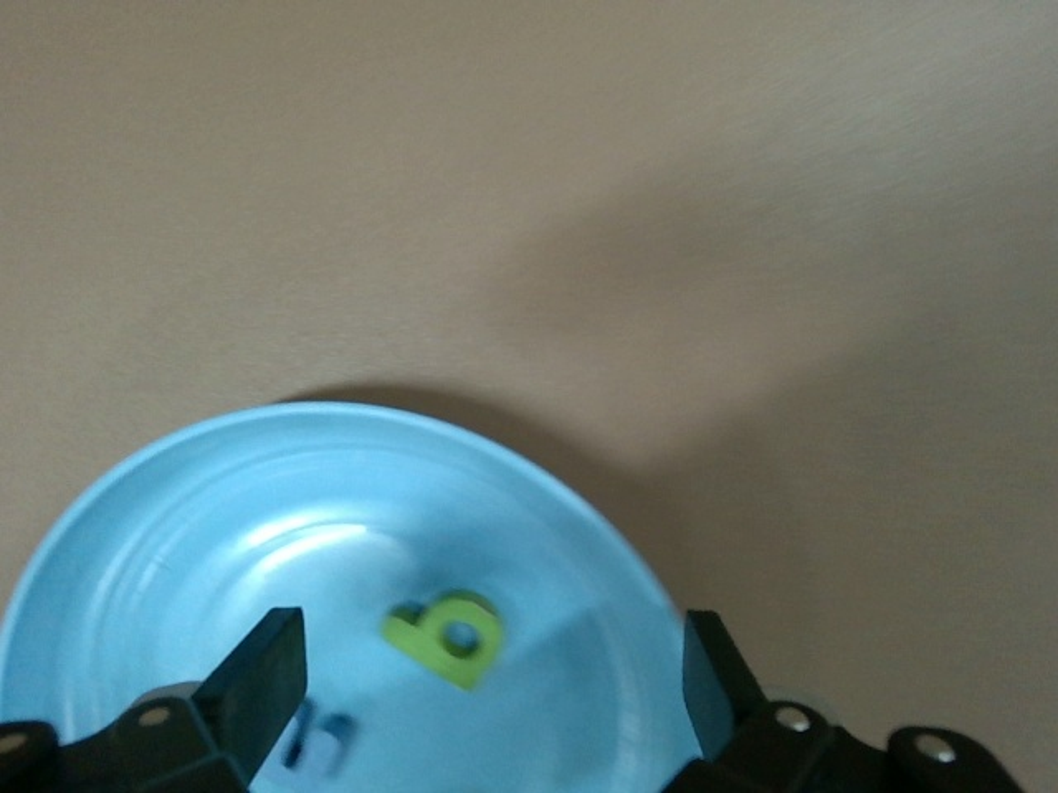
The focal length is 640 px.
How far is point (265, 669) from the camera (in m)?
0.129
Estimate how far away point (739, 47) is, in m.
0.167
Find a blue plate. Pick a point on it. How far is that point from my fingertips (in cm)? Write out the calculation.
Where the fingertips would meet: at (494, 645), depth ≈ 16.4 cm
Blue plate: at (347, 512), depth ≈ 18.5 cm
Forward = object depth − fingertip depth = 18.5 − 16.4 = 2.1 cm
Right of the fingertips ≈ -4.4 cm
Down from the fingertips ≈ -3.1 cm
Distance = √(forward² + right² + down²) = √(2.1² + (-4.4)² + (-3.1)²) = 5.8 cm
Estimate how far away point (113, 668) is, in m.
0.192
